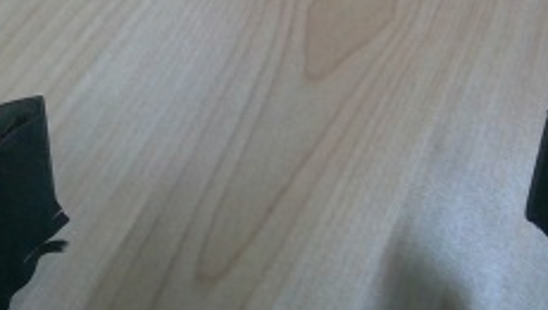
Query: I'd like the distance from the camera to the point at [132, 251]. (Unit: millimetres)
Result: 114 millimetres
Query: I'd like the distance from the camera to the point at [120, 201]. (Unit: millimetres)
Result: 119 millimetres
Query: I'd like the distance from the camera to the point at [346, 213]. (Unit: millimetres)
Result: 121 millimetres
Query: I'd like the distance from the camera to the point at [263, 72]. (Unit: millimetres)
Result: 137 millimetres
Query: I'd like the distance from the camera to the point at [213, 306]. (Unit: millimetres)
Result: 110 millimetres
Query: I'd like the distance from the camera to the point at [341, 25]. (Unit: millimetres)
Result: 146 millimetres
